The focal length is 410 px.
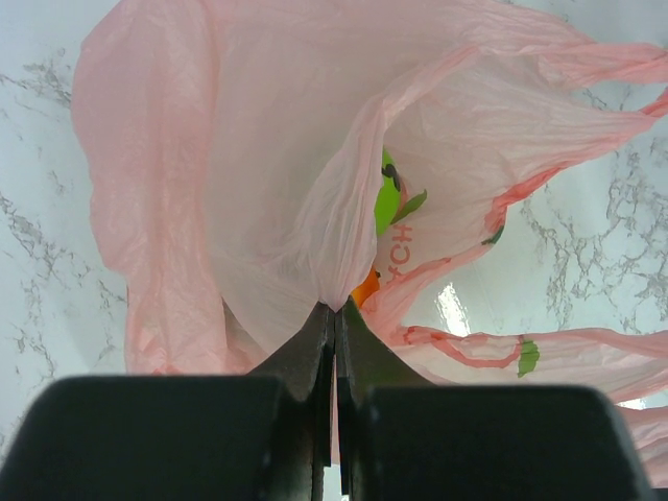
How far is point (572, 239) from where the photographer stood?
35.0cm

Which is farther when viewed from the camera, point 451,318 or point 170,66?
point 451,318

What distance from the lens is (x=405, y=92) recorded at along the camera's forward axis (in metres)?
0.259

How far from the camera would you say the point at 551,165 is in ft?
1.021

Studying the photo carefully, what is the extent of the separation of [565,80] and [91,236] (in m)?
0.384

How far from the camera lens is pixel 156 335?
28.1 centimetres

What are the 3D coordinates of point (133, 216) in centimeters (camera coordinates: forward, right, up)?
(26.2, -13.3, 2.3)

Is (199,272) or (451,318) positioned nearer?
(199,272)

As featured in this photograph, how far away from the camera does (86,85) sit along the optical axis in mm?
249

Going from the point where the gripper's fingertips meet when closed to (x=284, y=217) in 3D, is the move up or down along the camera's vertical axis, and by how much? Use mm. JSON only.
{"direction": "up", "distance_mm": 41}

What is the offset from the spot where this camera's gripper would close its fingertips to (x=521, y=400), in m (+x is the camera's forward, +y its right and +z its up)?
(-0.116, 0.016, 0.007)

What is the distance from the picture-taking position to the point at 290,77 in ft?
0.870

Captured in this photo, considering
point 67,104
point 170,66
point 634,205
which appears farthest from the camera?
point 634,205

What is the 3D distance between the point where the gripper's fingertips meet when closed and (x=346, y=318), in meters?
0.031

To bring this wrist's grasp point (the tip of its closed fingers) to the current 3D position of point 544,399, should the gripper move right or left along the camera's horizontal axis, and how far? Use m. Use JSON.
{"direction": "right", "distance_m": 0.018}

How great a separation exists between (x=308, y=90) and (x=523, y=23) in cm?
16.1

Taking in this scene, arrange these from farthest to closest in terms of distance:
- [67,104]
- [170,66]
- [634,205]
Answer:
[634,205] → [67,104] → [170,66]

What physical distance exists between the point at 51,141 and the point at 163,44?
0.452 feet

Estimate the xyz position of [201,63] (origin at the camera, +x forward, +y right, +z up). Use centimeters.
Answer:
(25.7, -8.7, 11.9)

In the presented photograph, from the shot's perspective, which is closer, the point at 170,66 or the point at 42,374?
the point at 170,66

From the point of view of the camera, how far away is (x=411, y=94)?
0.260m

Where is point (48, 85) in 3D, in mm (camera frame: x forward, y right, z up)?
(307, -221, 127)

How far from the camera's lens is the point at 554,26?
29.4 centimetres

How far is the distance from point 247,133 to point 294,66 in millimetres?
53

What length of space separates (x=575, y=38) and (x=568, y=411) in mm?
350

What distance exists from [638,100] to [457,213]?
188 millimetres

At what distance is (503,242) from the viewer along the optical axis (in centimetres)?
34.6
